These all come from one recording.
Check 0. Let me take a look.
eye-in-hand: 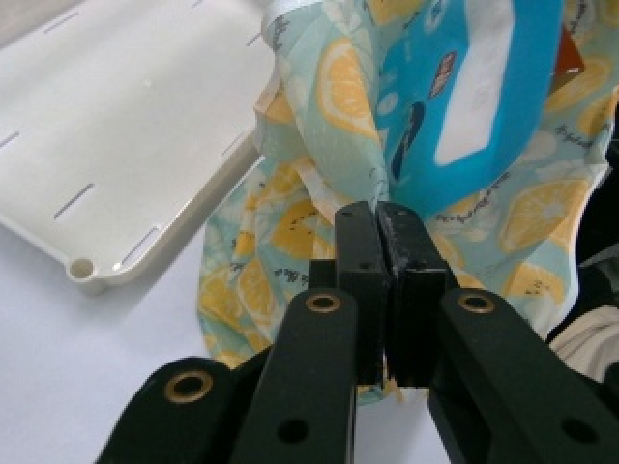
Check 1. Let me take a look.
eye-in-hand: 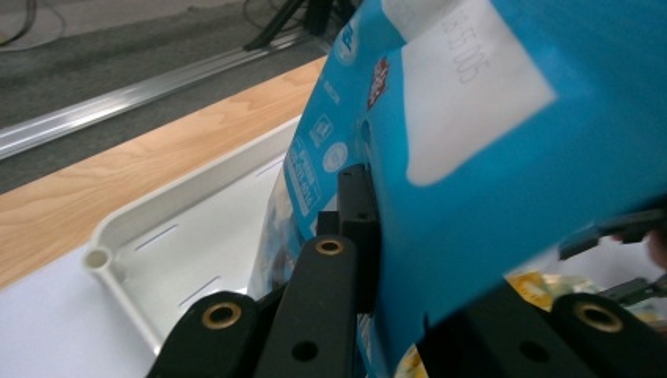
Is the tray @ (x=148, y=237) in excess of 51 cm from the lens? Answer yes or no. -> No.
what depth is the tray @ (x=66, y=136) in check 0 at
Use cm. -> Estimated at 31.9 cm.
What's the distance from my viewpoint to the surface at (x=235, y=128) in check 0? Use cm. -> The camera is 36.5 cm from the surface at (x=235, y=128) in check 0.
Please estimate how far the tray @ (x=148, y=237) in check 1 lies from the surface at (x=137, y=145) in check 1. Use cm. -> About 11.0 cm, straight-line.
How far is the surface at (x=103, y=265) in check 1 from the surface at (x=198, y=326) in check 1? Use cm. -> About 20.8 cm apart.
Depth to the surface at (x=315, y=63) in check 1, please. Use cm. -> The surface at (x=315, y=63) in check 1 sits about 46.5 cm away.
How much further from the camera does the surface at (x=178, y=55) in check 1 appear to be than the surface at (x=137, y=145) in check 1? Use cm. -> 96.8 cm.
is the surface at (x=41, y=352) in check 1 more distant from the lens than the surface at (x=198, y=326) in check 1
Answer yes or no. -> Yes.
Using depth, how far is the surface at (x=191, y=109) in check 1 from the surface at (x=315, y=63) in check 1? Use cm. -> I get 86.2 cm.
